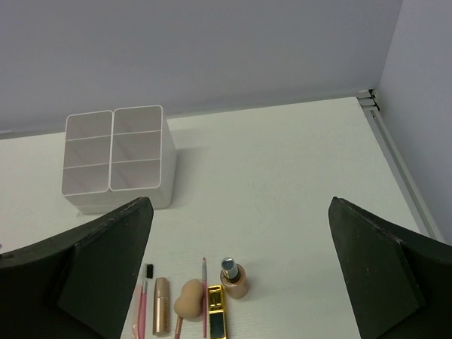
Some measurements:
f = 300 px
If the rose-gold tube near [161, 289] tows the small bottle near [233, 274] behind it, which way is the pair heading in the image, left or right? left
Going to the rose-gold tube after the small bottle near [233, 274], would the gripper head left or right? left
